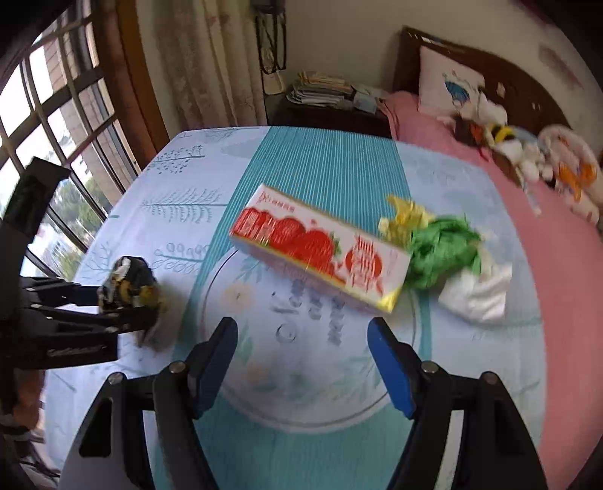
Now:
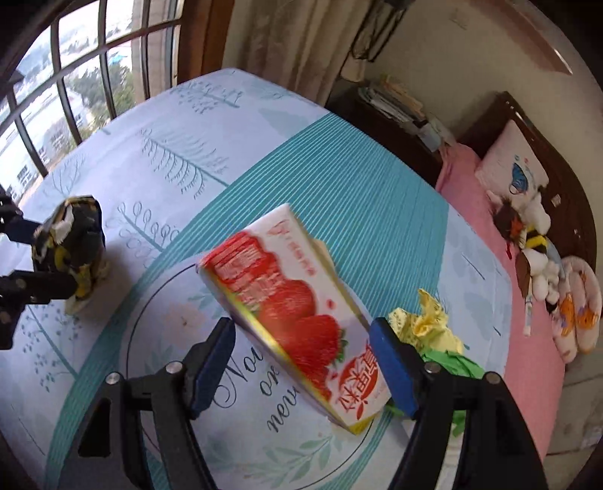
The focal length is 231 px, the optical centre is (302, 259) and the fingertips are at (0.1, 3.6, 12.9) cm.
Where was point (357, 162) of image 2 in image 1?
[307, 148]
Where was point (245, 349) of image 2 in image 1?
[287, 293]
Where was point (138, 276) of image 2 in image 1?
[192, 284]
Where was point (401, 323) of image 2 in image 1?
[386, 225]
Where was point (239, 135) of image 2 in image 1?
[217, 172]
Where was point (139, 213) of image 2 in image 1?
[174, 249]
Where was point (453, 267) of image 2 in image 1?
[421, 179]
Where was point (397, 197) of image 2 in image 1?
[349, 156]
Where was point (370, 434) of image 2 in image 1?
[418, 320]
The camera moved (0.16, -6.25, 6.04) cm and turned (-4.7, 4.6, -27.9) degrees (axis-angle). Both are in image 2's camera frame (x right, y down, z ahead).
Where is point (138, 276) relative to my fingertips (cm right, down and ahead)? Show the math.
Match in image 1: (192, 284)
Lens distortion: too large to triangulate
Depth by eye ≈ 14.2 cm
Right of the camera ≈ -12.4 cm
Down from the camera ≈ 1.3 cm
Offset = (right, down, depth) - fingertips = (-12.4, 1.3, 14.2) - (0.1, 3.6, 12.9) = (-12.5, -2.3, 1.3) cm
Between the fingers? no
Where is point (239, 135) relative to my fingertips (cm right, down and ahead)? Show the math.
Match in image 1: (217, 172)
Lens distortion: noticeable, but triangulation still works here
With the camera's turn undone = (217, 172) rotated by (4.7, -4.6, 27.9) degrees = (252, 111)
Disparity in y = 111 - 135 = -24 px
Pixels from centre = 111 - 259 = -148 px
Depth = (focal length · move down - pixels from centre · move ahead) / disparity = (231 · (-6.25) - (-148) · 6.04) / (-24) = (-1443.75 - (-893.92)) / (-24) = -549.83 / (-24) = 22.9 cm
Right of the camera ≈ -7.1 cm
Down from the camera ≈ -14.1 cm
Offset = (right, down, depth) - fingertips = (-7.1, -14.1, 22.9) - (0.1, 3.6, 12.9) = (-7.2, -17.7, 10.0) cm
Between the fingers? no
